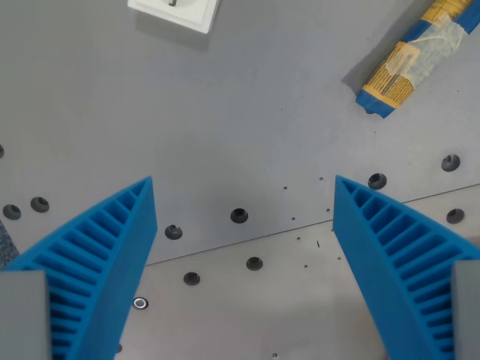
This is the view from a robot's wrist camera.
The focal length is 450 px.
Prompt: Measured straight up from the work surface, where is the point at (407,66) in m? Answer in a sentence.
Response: It's 0.029m up.

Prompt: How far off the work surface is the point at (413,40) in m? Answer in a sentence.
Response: It's 0.023m up.

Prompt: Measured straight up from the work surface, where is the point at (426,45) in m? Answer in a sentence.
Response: It's 0.028m up.

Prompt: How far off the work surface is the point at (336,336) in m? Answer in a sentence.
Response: Its height is 0.000m.

